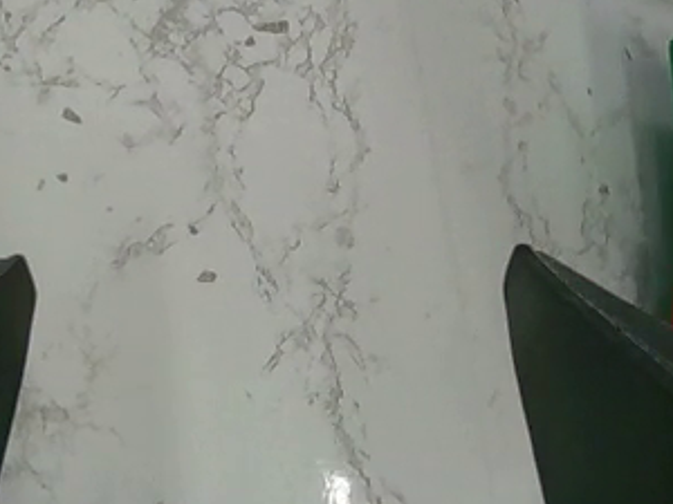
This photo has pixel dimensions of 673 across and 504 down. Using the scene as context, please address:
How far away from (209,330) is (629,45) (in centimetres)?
48.4

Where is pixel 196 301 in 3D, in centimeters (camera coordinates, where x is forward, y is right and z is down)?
(43.3, -6.9, 2.4)

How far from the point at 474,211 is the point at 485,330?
0.252 ft

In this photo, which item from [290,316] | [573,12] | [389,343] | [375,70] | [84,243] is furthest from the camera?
[573,12]

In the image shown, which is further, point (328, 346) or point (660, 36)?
point (660, 36)

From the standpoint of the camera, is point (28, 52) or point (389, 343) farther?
point (389, 343)

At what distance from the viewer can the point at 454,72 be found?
1.967ft

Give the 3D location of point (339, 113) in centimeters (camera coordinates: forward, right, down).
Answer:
(52.7, 0.2, -8.4)

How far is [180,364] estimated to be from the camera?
41.9cm

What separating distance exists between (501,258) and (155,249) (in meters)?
0.237

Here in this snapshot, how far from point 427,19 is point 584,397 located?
51.8cm

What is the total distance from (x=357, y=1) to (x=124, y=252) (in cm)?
25.0

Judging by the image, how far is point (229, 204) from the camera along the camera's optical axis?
46.1 centimetres

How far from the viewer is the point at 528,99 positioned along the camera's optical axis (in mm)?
637

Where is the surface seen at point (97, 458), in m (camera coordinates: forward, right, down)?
(0.383, -0.104, 0.089)

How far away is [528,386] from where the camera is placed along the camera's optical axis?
0.142 m

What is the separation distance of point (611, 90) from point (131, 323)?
45.7 centimetres

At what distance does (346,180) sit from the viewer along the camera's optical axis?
20.22 inches

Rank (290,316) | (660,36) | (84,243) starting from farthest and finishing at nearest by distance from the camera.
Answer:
(660,36), (290,316), (84,243)

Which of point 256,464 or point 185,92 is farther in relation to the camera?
point 185,92

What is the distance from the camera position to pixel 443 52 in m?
0.599

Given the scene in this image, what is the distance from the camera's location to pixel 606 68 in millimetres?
708

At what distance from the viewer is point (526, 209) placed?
59.6 centimetres
